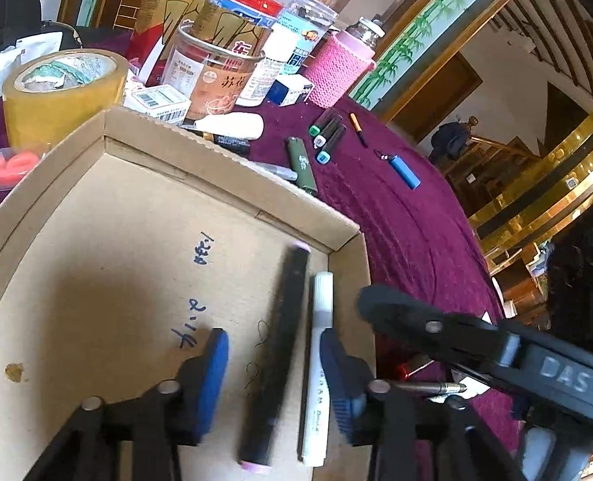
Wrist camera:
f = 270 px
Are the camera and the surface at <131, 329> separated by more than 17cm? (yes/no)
no

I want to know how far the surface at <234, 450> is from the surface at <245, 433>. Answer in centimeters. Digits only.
1.1

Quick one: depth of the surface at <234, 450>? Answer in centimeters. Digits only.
9.9

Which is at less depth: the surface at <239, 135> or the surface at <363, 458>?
surface at <363, 458>

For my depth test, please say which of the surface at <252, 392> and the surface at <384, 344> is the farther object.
surface at <384, 344>

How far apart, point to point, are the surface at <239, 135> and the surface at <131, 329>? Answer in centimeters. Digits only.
18.5

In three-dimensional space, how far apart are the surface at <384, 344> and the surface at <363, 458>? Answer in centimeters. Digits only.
11.1

